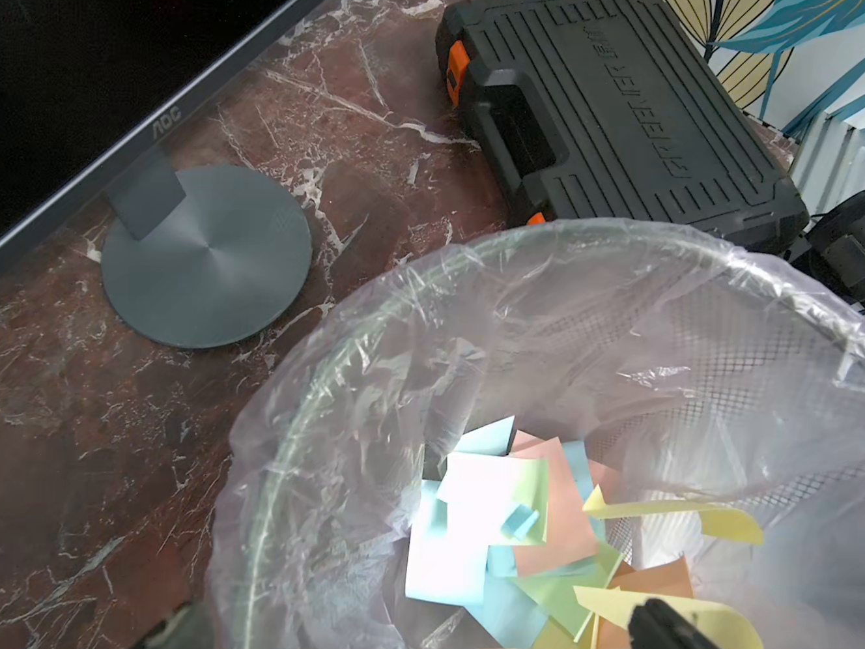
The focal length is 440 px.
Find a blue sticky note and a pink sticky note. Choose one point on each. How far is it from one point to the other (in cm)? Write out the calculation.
Blue sticky note: pixel (510, 617), depth ≈ 27.6 cm
Pink sticky note: pixel (571, 543), depth ≈ 26.4 cm
Difference across the image ≈ 5.9 cm
Depth difference = 27.6 − 26.4 = 1.2 cm
Total distance = √(difference across the image² + depth difference²) = √(5.9² + 1.2²) = 6.0 cm
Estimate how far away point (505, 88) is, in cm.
46.7
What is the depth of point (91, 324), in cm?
41.2
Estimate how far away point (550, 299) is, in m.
0.18
